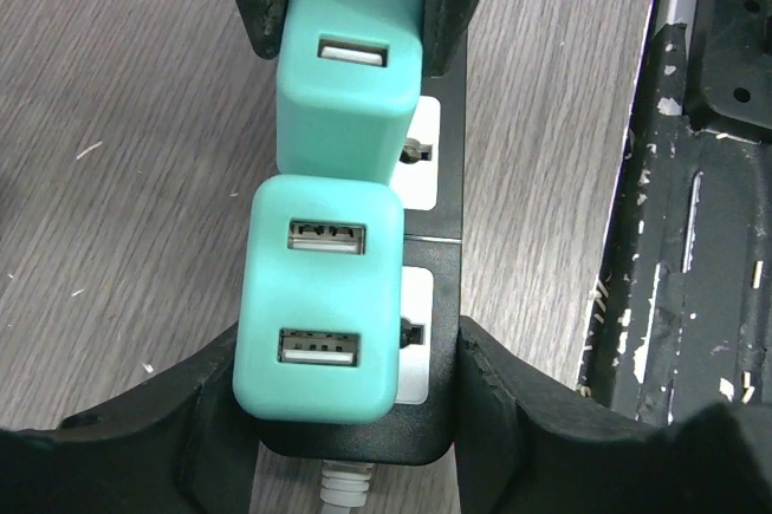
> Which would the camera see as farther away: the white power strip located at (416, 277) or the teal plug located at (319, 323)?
the white power strip
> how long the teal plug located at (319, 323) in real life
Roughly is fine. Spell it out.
four centimetres
